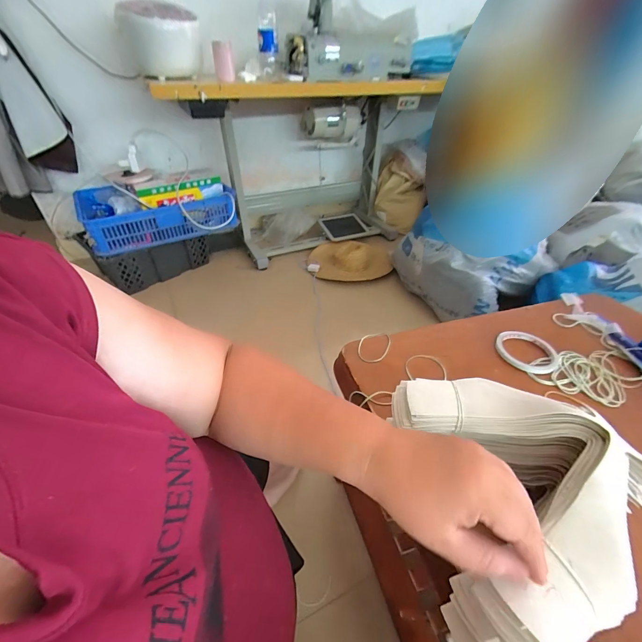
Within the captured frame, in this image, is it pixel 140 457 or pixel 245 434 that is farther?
pixel 245 434

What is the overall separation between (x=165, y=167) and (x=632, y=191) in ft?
7.08

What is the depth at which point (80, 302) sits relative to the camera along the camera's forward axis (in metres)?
0.21

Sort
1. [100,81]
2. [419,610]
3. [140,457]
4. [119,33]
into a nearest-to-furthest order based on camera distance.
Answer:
[140,457] → [419,610] → [119,33] → [100,81]

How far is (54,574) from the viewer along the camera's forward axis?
0.13 metres

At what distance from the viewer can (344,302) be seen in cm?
145.2

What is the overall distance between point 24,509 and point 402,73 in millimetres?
1725

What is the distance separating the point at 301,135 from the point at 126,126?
75.6cm

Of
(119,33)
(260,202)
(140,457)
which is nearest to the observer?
(140,457)

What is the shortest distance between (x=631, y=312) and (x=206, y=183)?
144.0cm

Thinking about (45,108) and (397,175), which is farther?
(397,175)

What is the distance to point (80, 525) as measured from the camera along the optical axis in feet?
0.53

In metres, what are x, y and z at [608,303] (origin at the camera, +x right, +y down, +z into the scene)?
(0.601, -0.036, 0.675)

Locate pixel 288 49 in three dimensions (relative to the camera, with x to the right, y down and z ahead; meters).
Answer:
(-0.117, -0.973, 1.154)

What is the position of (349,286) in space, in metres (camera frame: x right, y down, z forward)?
(0.130, -0.157, 1.455)

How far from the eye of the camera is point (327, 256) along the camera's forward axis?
1587 millimetres

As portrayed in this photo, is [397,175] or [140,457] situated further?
[397,175]

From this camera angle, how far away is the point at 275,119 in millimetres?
1563

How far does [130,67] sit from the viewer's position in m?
1.11

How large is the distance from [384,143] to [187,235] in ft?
4.35

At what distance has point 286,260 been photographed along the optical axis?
1593 millimetres

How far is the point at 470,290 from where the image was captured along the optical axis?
109.5 centimetres

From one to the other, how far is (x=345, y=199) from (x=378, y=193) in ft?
0.68
